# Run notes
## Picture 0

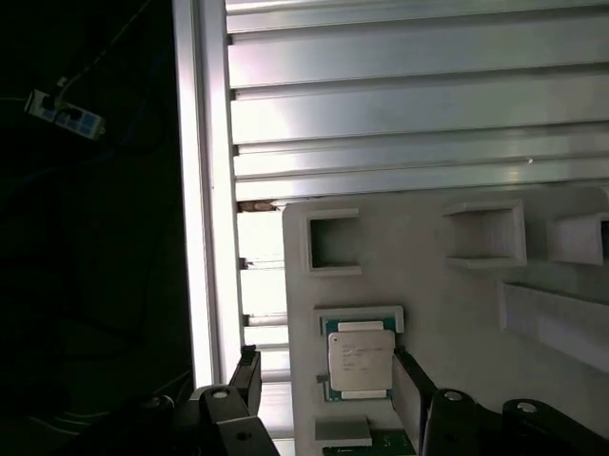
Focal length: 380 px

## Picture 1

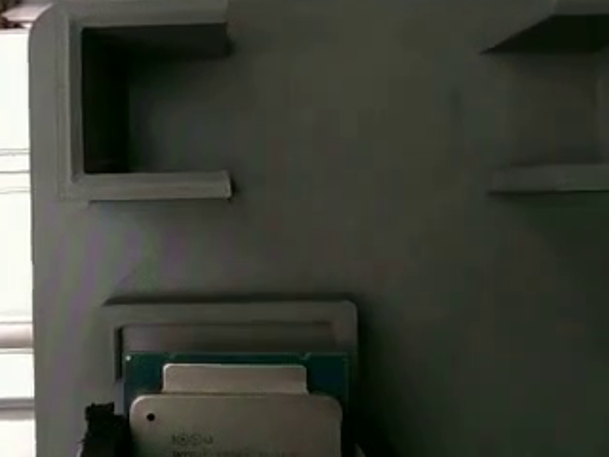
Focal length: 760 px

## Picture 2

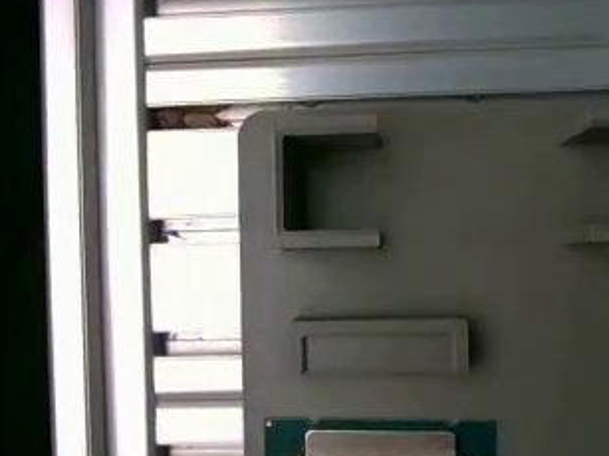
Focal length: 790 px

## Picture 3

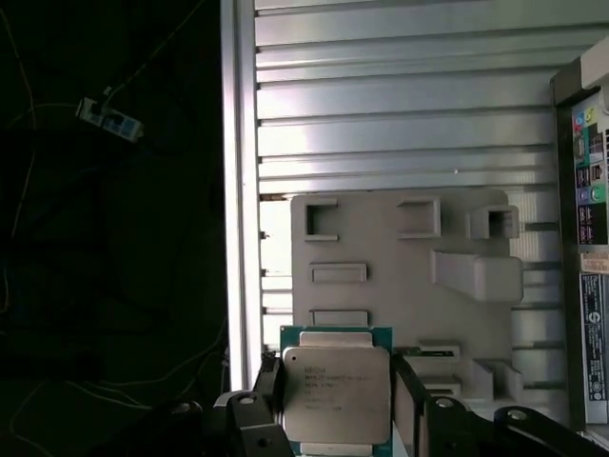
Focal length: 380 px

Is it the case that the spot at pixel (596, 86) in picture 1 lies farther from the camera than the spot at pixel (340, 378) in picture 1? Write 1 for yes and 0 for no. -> 1
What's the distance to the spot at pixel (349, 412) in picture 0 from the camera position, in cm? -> 25.3 cm
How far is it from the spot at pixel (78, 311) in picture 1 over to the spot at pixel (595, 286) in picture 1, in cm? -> 12.2 cm
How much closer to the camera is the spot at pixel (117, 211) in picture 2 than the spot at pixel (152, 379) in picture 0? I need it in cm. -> 81.7 cm
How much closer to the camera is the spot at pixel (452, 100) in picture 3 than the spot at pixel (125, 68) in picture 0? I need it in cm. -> 72.0 cm
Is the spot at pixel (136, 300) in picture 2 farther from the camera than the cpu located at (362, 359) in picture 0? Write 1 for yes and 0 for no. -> 1
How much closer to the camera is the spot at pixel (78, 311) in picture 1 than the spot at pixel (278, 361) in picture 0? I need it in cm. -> 8.7 cm
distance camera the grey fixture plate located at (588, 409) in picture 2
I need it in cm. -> 25.8 cm
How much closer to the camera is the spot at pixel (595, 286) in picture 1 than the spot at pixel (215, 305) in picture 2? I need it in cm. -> 8.7 cm
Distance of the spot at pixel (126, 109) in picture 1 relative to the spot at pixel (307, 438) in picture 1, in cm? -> 8.4 cm
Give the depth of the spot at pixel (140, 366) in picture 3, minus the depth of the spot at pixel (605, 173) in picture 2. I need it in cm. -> 100.0 cm
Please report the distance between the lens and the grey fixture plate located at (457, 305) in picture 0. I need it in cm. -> 25.1 cm
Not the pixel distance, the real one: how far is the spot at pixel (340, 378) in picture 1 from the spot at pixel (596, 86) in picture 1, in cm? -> 9.3 cm
